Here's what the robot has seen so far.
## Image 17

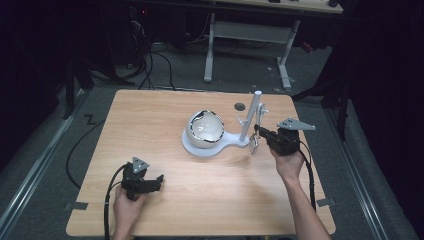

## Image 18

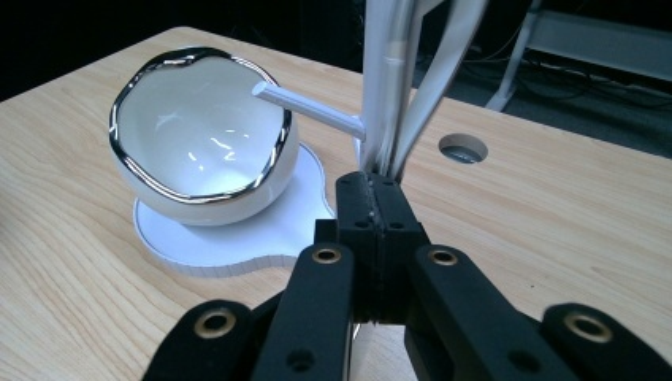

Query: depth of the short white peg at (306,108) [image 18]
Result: 143 mm
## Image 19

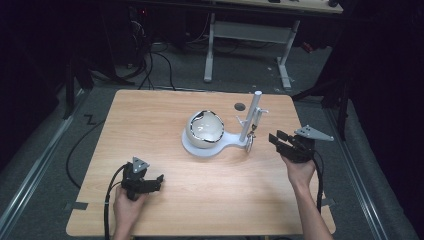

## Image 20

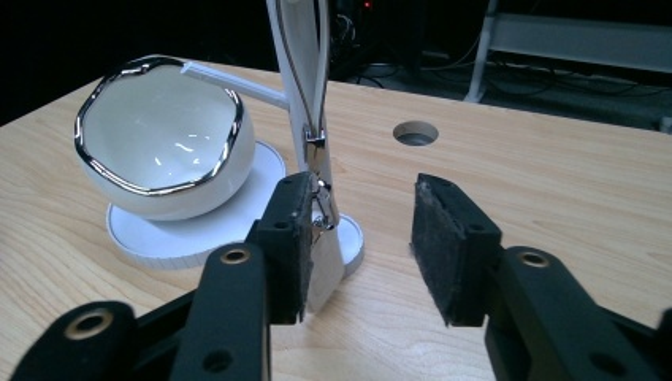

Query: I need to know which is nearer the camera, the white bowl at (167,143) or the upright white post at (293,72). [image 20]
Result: The upright white post
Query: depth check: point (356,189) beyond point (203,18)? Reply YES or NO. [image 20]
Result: NO
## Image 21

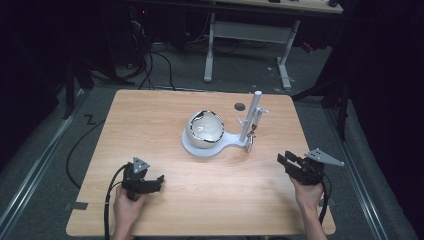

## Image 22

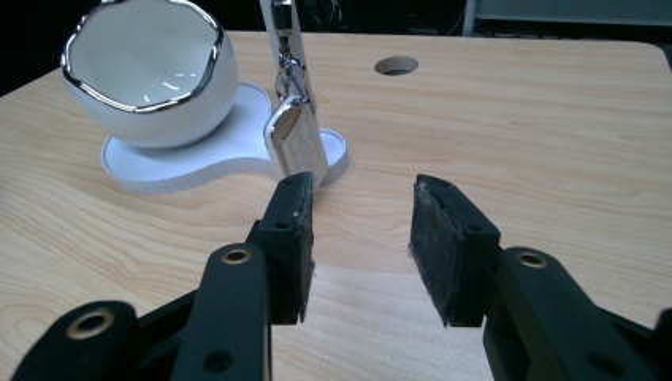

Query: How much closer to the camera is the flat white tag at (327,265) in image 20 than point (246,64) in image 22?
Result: 252 mm
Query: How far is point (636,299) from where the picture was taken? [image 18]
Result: 239 mm
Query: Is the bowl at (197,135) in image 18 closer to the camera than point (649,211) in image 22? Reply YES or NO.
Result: NO
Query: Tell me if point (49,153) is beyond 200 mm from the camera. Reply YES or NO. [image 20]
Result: YES
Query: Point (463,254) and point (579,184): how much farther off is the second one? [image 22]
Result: 158 mm
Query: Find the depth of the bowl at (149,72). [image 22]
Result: 325 mm
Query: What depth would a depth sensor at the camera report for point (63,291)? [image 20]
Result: 272 mm
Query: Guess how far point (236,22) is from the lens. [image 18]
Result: 1396 mm
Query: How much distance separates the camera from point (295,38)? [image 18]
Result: 1604 mm
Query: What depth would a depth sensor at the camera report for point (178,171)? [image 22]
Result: 285 mm
